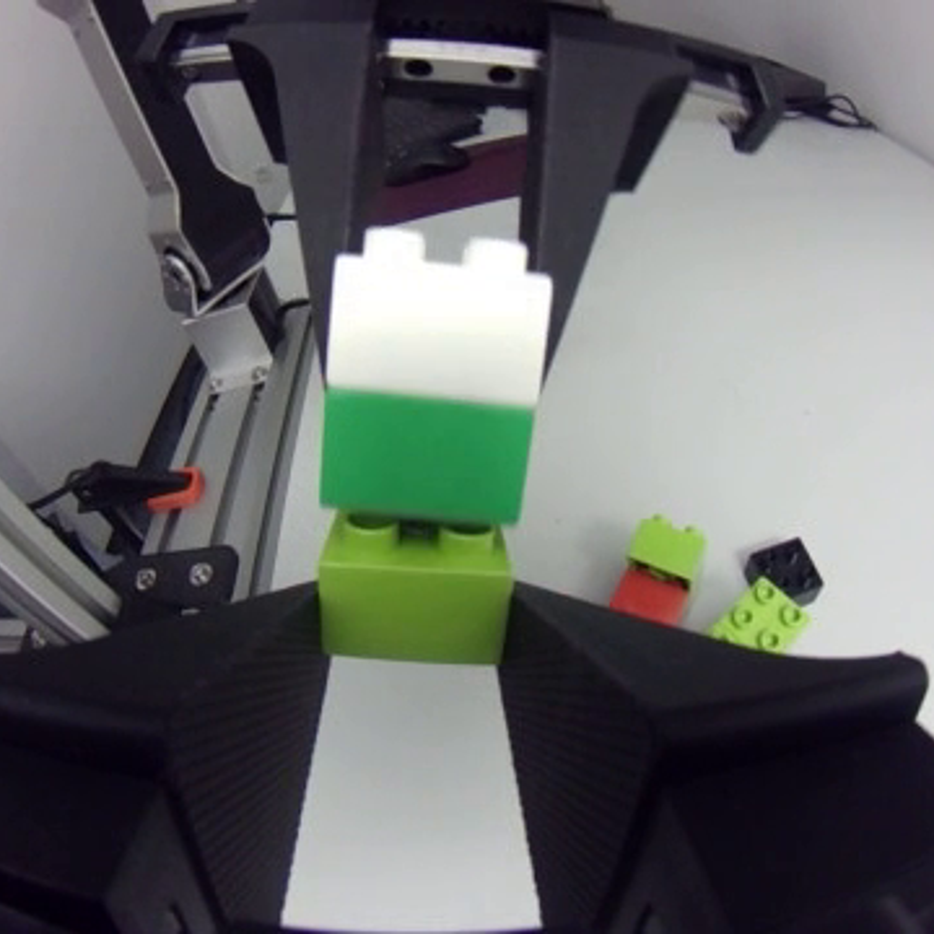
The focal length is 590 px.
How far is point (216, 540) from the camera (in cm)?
33.5
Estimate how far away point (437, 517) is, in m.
0.090
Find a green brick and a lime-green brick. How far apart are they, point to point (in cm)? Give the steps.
Green brick: at (424, 455), depth ~ 8.7 cm
Lime-green brick: at (411, 582), depth ~ 10.2 cm
Gap in the image plane ~ 2.3 cm
Depth gap = 10.2 - 8.7 = 1.5 cm
Straight-line distance = sqrt(gap in the image plane**2 + depth gap**2) = sqrt(2.3**2 + 1.5**2) = 2.7 cm
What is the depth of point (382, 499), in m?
0.089
